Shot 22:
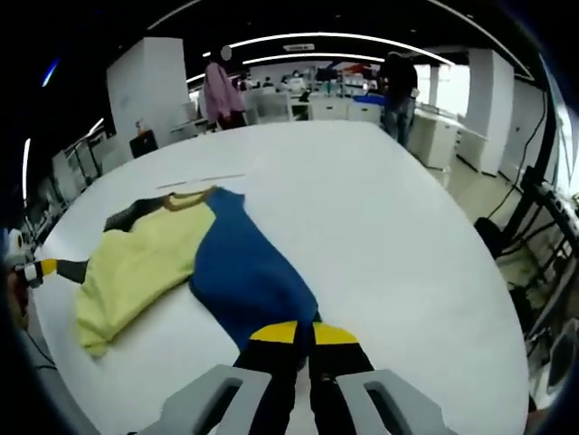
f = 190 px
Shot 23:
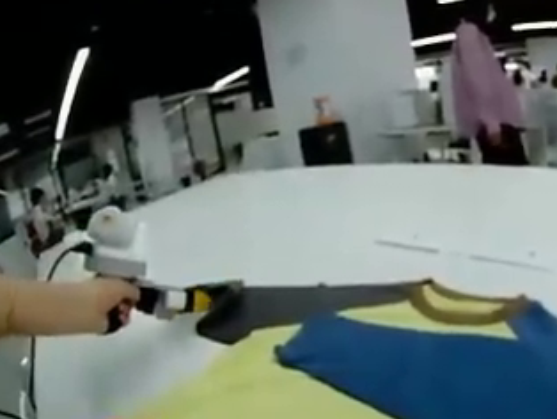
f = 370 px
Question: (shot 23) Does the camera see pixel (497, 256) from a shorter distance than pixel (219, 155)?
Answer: yes

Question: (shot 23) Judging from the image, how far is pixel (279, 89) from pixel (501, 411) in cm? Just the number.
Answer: 362.6

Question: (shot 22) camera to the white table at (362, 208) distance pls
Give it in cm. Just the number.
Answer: 27.3

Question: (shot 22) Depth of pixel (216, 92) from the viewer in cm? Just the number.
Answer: 124.4

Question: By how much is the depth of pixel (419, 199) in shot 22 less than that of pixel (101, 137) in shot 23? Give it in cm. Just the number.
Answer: 461.4

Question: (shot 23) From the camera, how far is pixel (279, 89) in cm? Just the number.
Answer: 357.7

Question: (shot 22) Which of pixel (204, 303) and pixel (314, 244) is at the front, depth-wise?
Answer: pixel (204, 303)

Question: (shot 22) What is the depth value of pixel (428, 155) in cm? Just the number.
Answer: 200.1

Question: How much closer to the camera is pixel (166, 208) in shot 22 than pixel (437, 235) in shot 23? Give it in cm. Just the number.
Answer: 24.0

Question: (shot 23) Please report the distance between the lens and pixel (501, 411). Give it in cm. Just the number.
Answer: 20.3

